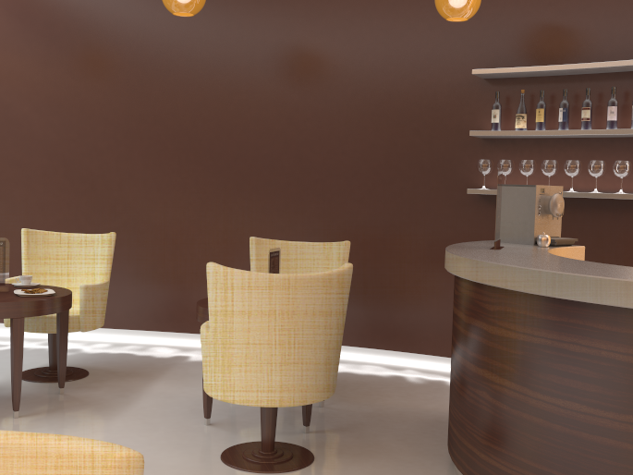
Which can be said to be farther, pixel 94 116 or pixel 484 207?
pixel 94 116

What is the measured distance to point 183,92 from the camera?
6.92m

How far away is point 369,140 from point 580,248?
7.60 ft

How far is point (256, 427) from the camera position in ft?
15.5

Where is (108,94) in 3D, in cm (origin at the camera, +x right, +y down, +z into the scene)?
(-178, -122, 701)

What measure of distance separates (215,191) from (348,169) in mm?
1163

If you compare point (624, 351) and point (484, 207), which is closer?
point (624, 351)

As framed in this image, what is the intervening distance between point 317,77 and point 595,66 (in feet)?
7.29

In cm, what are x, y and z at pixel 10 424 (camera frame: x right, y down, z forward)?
(-172, 105, 462)

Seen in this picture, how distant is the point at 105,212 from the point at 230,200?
111cm

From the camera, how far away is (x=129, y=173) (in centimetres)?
703

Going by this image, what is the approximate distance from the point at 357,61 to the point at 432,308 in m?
2.05

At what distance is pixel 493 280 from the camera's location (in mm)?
3410

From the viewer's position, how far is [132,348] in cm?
680

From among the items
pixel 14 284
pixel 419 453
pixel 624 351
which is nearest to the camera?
pixel 624 351

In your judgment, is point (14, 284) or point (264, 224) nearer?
point (14, 284)

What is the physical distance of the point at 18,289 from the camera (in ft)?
16.6

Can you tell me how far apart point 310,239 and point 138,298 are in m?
1.61

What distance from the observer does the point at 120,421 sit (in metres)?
4.74

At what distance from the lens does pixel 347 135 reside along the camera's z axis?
6.60 metres

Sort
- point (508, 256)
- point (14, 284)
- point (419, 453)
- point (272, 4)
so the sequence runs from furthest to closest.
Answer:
1. point (272, 4)
2. point (14, 284)
3. point (419, 453)
4. point (508, 256)

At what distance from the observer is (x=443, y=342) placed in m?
6.38

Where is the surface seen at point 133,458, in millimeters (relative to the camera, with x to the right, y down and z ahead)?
(-251, 303, 1128)
